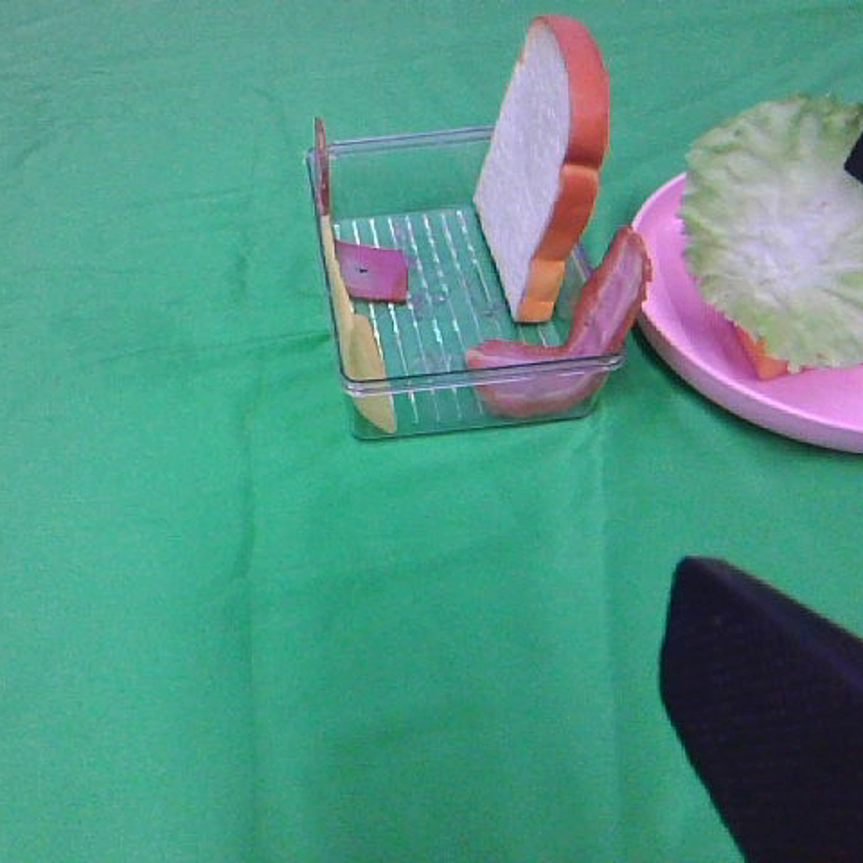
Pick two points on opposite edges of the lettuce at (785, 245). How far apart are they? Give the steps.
True size ≈ 12.4 cm
Opposite edges: (775, 101), (794, 368)
Size in the image = √((794 − 775)² + (368 − 101)²) = 268 px
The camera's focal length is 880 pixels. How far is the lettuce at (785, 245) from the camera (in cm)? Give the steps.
Depth = focal length × true size / size in the image = 880 × 12.4 / 268 = 40.7 cm
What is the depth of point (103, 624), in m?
0.389
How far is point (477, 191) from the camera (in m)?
0.538
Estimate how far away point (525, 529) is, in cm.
40.9
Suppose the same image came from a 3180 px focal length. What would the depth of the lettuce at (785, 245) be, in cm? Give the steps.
Depth = focal length × true size / size in the image = 3180 × 12.4 / 268 = 147.1 cm
